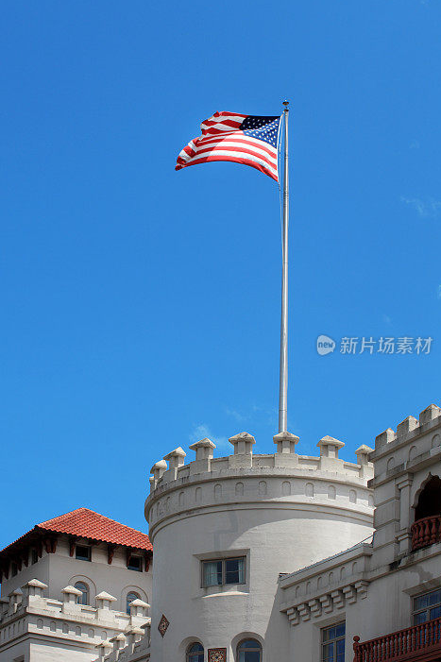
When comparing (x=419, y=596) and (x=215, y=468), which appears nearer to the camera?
(x=419, y=596)

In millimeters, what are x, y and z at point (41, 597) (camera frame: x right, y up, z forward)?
(-7081, -10509, 49759)

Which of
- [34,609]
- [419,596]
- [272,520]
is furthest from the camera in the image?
[34,609]

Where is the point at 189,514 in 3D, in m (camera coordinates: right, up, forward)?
(-1.00, -5.86, 40.40)

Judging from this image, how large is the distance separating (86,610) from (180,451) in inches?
461

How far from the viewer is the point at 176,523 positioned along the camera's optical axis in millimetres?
40865

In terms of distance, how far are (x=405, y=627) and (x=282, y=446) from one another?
9143 millimetres

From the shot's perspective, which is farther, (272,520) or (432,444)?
(272,520)

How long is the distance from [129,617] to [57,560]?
442 centimetres

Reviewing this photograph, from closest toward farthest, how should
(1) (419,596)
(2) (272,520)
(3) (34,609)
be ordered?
(1) (419,596), (2) (272,520), (3) (34,609)

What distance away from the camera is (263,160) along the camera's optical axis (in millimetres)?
44326

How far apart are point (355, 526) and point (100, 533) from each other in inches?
701

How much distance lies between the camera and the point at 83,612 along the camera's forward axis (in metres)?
50.0

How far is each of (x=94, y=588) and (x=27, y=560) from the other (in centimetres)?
357

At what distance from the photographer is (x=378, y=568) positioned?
112 ft

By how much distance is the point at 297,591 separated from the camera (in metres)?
37.8

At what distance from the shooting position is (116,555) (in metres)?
55.3

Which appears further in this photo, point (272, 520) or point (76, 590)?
point (76, 590)

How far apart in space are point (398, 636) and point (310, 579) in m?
5.63

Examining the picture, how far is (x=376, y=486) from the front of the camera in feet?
115

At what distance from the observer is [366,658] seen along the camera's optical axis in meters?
33.1

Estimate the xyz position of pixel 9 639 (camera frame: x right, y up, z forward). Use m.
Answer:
(-8.34, -12.22, 49.89)

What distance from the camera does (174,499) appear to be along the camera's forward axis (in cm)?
4112
